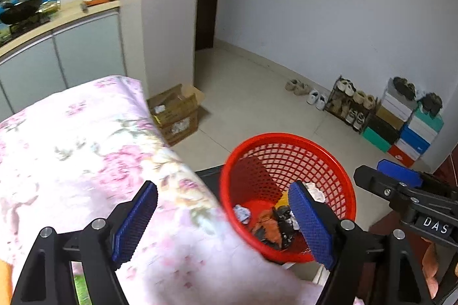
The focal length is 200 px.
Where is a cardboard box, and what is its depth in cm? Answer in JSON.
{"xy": [173, 109], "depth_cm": 100.4}
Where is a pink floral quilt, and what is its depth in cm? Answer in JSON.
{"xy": [80, 151], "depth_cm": 23.3}
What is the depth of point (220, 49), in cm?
229.0
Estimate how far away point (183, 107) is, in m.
1.049
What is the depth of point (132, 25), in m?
0.808
